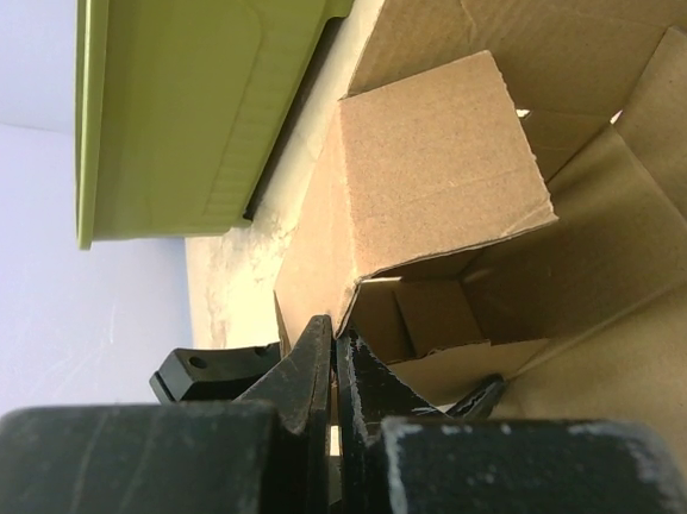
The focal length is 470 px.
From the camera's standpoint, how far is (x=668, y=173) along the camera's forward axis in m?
0.156

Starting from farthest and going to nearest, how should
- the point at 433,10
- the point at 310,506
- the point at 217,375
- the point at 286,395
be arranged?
the point at 217,375 → the point at 433,10 → the point at 286,395 → the point at 310,506

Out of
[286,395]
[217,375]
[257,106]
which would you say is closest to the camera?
[286,395]

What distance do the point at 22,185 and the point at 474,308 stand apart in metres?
0.774

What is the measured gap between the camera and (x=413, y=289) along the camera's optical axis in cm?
21.5

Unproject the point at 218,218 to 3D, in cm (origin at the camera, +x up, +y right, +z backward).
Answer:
(3.9, -12.6, -47.4)

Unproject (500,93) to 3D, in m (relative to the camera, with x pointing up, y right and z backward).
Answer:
(0.038, 0.036, -0.109)

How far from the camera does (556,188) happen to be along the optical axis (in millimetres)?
188

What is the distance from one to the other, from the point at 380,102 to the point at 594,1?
6.3cm

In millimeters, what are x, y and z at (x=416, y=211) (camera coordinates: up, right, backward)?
(10, 15, -100)

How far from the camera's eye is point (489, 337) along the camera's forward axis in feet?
0.724

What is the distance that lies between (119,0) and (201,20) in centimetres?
4.9

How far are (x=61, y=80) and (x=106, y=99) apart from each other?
0.468 metres

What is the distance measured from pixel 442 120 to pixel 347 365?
60 mm

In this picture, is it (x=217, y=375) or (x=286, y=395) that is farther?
(x=217, y=375)

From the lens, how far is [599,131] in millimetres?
172

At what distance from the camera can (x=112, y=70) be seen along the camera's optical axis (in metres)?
0.300

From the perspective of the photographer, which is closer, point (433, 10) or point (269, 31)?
point (433, 10)

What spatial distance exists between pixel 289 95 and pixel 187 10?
106 mm

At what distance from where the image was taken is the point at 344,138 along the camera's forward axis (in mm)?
117

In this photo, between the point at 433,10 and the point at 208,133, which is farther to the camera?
the point at 208,133

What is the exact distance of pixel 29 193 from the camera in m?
0.731

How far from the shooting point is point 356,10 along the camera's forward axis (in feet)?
1.097
